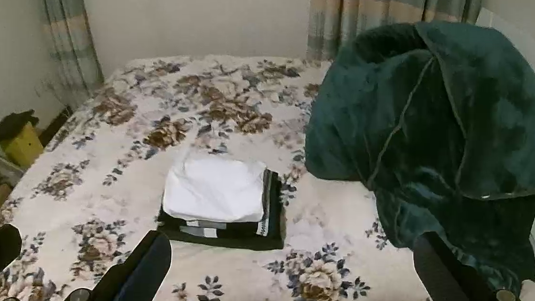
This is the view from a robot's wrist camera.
how wide the small white garment at <207, 187> is, in inches? 8.4
Find the distance between the teal garment at <438, 116> and the camera. In inches, please. 26.6
I'm wondering how far the teal garment at <438, 116> is from the small white garment at <207, 187>. In inches, please. 22.2
